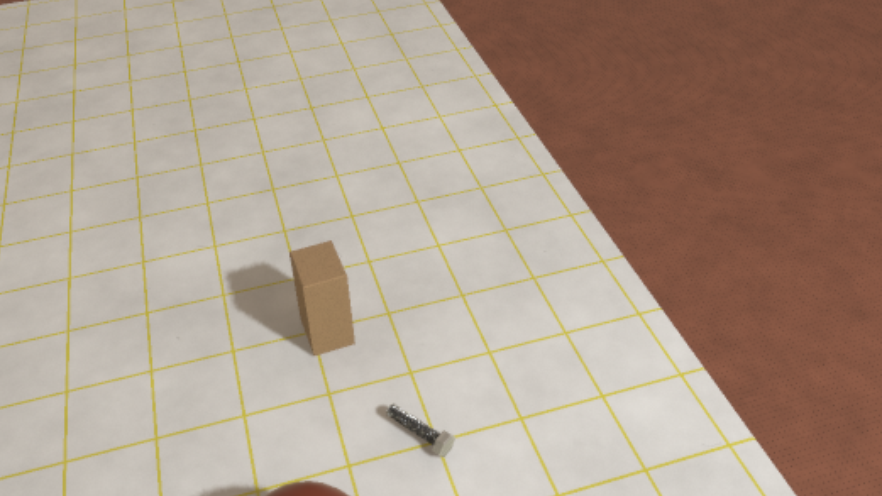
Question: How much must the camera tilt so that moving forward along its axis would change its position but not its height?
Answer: 43 degrees.

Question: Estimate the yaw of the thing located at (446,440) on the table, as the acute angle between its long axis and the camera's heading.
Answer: 53 degrees.

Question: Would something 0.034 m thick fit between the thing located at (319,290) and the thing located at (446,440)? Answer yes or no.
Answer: Yes.

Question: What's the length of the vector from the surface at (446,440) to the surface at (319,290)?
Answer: 0.110 m.

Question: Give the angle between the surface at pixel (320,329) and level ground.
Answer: 90 degrees.

